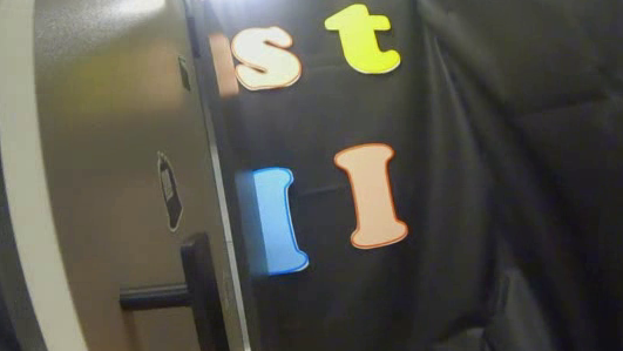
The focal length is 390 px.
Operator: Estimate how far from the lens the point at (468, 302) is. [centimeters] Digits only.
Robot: 99.9
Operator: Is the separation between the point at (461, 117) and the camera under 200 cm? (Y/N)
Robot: Y.
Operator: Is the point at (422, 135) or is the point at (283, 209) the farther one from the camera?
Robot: point at (422, 135)
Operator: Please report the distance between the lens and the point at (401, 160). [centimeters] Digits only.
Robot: 107.7
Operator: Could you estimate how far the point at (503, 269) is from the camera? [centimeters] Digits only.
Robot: 96.2
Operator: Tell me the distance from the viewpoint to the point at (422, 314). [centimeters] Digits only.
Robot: 104.3
